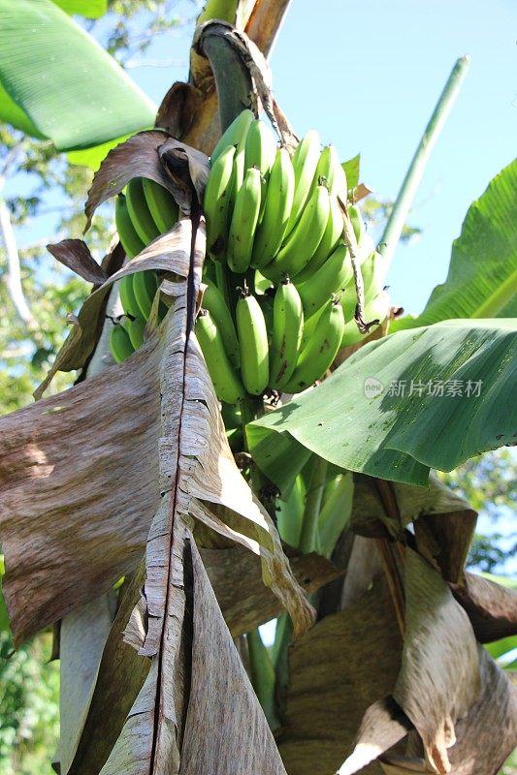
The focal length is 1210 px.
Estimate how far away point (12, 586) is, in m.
1.332
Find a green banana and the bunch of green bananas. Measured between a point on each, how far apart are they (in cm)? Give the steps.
Green banana: at (274, 210), depth ≈ 169.4 cm
Bunch of green bananas: at (277, 262), depth ≈ 174.0 cm
Gap across the image ≈ 6.7 cm
Depth gap = 174.0 - 169.4 = 4.6 cm
Distance = √(gap across the image² + depth gap²) = √(6.7² + 4.6²) = 8.1 cm
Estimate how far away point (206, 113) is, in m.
1.981
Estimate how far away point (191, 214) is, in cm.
168.1
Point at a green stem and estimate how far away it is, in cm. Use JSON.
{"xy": [421, 161], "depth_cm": 222.6}
